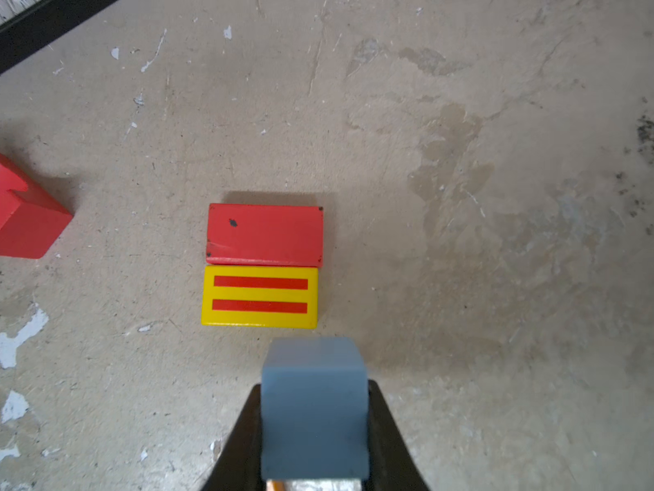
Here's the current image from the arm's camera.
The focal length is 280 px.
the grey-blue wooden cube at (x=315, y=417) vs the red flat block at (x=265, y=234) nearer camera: the grey-blue wooden cube
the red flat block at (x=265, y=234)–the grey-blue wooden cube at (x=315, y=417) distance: 8.4 centimetres
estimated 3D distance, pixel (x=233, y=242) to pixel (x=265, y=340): 5.2 centimetres
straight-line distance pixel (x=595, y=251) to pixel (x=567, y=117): 7.4 centimetres
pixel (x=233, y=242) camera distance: 13.7 centimetres
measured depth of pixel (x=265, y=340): 14.7 centimetres
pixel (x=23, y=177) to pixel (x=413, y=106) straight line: 22.9 centimetres
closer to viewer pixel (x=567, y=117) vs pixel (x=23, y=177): pixel (x=23, y=177)
